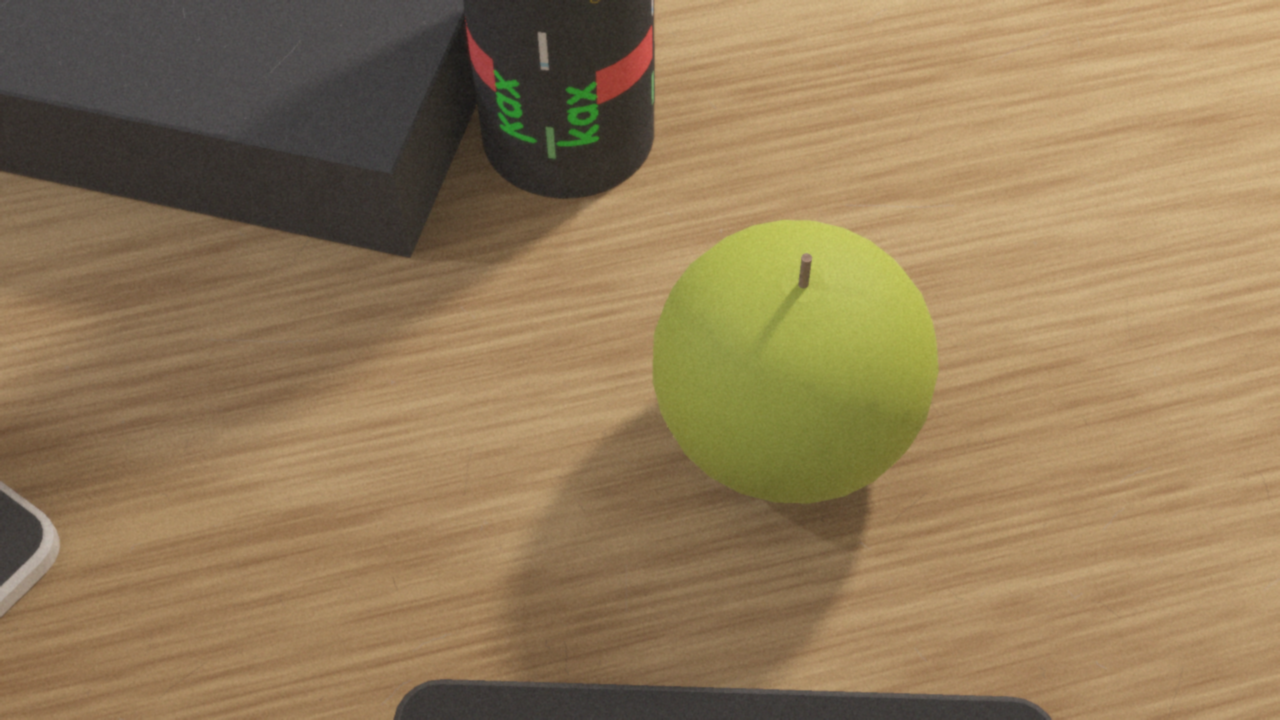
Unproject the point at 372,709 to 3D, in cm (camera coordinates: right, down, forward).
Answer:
(-6.4, 8.3, 39.4)

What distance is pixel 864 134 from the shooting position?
0.49 meters

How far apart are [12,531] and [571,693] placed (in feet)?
0.48

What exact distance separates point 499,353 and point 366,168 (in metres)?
0.06

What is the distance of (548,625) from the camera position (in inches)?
15.96

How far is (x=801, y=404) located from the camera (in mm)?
376

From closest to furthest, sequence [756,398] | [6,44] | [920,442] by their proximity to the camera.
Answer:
[756,398] < [920,442] < [6,44]

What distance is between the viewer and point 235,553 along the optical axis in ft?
1.37

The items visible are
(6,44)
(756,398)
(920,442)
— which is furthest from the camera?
(6,44)

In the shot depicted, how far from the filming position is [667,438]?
0.43 m

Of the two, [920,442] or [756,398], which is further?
[920,442]

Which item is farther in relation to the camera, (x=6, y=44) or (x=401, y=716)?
(x=6, y=44)

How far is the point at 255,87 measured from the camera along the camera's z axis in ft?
1.49

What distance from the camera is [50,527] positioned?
414 mm

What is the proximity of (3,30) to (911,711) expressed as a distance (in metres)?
0.31

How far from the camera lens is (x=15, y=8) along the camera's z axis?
47.1 centimetres

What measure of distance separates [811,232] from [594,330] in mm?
83

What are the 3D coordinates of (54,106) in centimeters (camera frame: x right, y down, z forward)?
(-16.0, -6.9, 45.2)

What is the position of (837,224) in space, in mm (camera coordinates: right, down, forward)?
(57, -39, 474)

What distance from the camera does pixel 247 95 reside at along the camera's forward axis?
1.483ft

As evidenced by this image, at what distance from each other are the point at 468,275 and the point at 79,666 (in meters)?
0.15

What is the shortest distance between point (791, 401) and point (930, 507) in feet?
0.22
